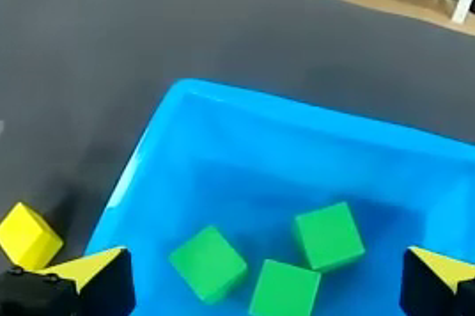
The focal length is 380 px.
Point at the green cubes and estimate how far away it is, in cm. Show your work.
Pixel: (327, 235)
Opposite edges: (317, 208), (340, 268)
Size in pixels = sqrt((340 - 317)**2 + (268 - 208)**2) = 64 px
Physical size ~ 3.3 cm
Distance from the camera = focal length * physical size / size in pixels = 380 * 3.3 / 64 = 19.6 cm
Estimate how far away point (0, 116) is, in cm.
26.4
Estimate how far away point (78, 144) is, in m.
0.251
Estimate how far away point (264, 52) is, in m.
0.299
